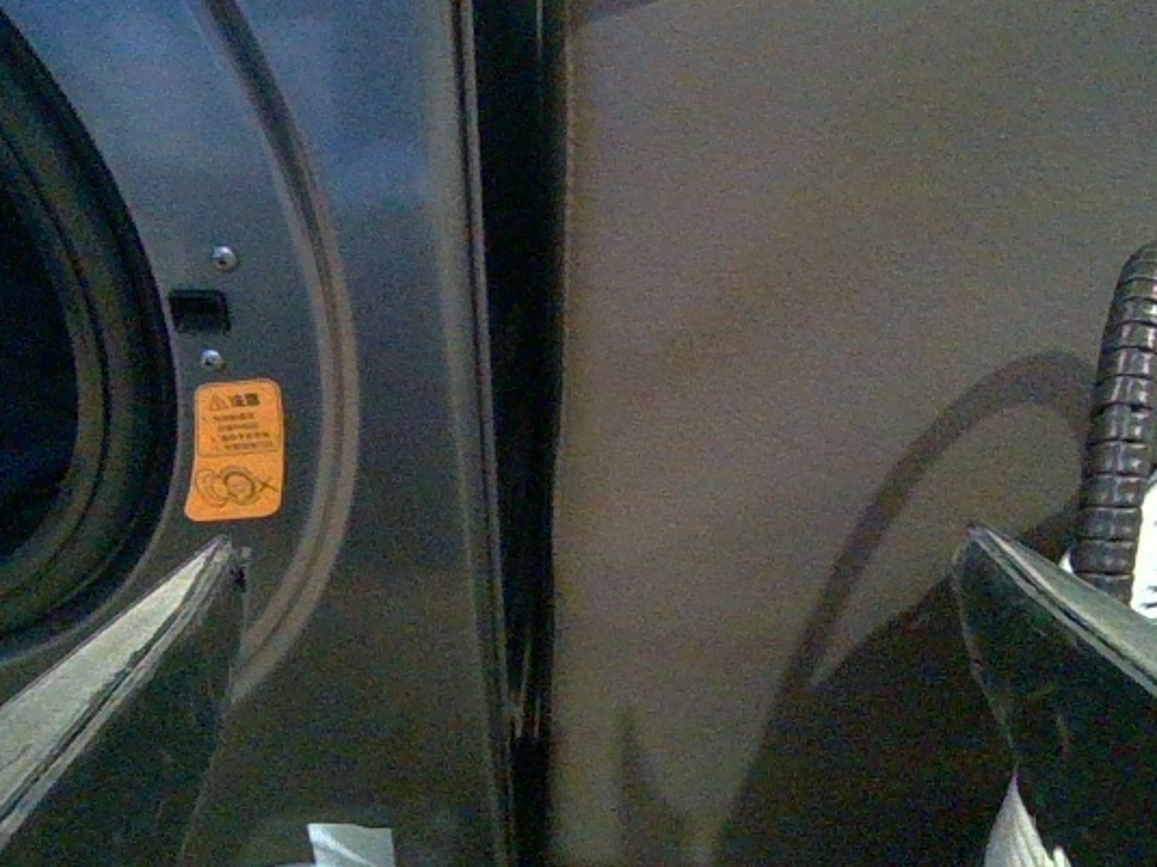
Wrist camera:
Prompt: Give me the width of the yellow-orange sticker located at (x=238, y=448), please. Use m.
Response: I'd put it at 0.034 m.

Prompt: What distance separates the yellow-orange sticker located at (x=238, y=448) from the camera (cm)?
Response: Somewhere near 30.4 cm.

